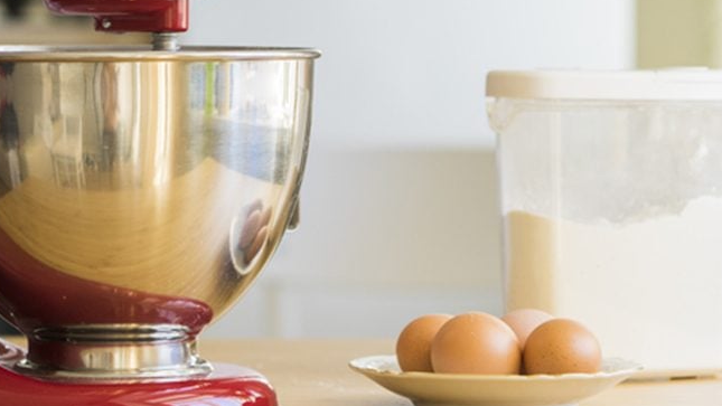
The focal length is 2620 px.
How far is the stainless steel mixing bowl at (111, 188) from where the picture was taken? The stainless steel mixing bowl at (111, 188) sits about 1.35 metres away.
How far is the plastic flour container at (626, 206) from where the picture was taken? The plastic flour container at (626, 206) sits about 1.50 metres away.
How far is the container lid at (624, 85) from where the picture was taken? The container lid at (624, 85) sits about 1.49 metres away.
How far is the beige ceramic plate at (494, 387) from where the picture was taken? The beige ceramic plate at (494, 387) sits about 1.36 metres away.
